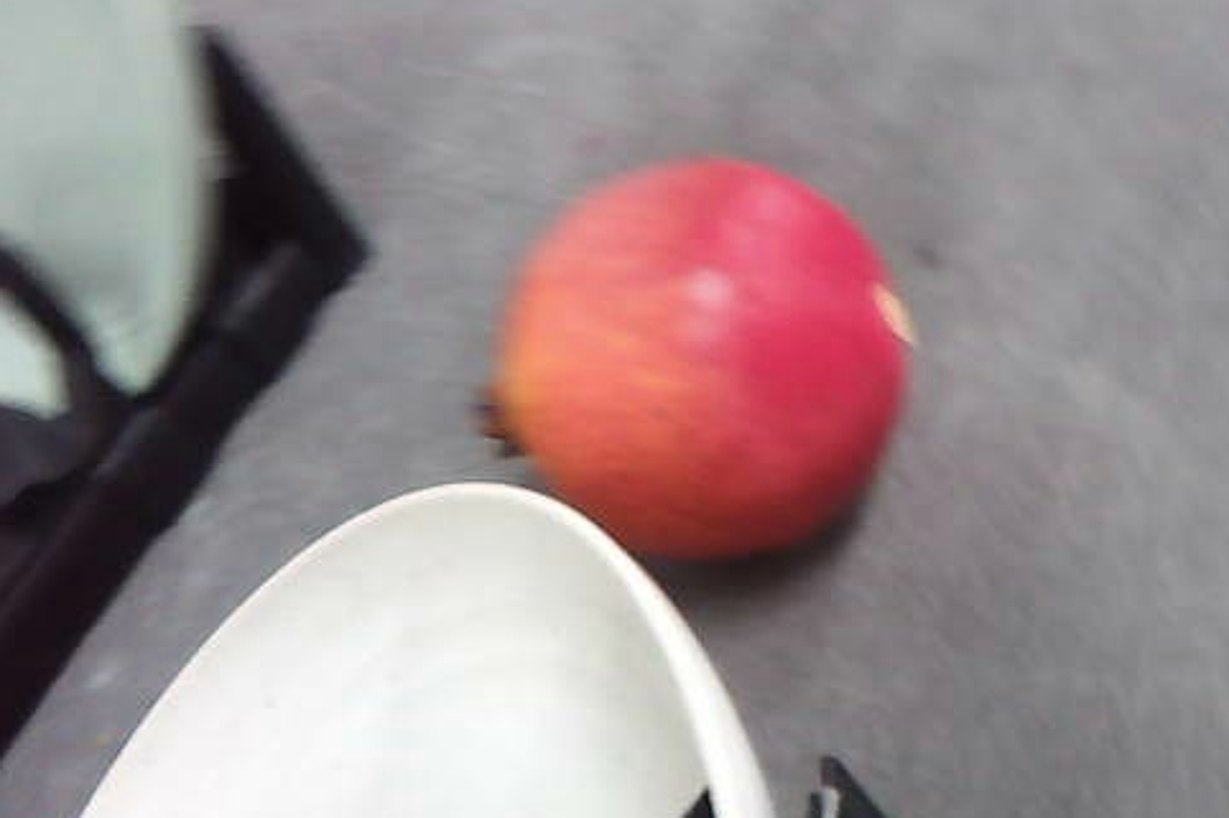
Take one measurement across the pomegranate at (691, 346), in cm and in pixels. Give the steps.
Actual span ~ 7.7 cm
Edges: (546, 236), (868, 481)
Apparent span = sqrt((868 - 546)**2 + (481 - 236)**2) = 405 px
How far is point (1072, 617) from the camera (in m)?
0.22
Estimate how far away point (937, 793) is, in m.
0.21
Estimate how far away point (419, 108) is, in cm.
41.0
